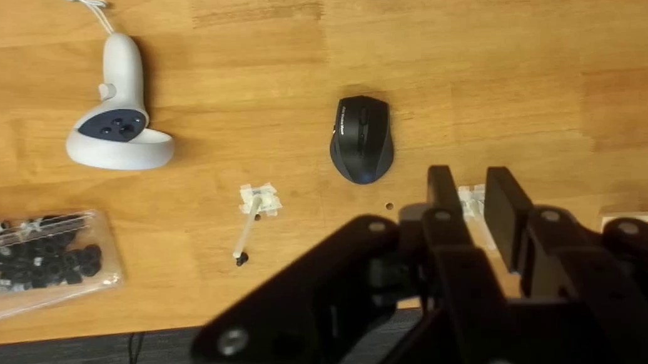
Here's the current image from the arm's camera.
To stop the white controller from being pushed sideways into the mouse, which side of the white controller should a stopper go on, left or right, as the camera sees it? right
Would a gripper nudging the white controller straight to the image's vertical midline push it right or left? right
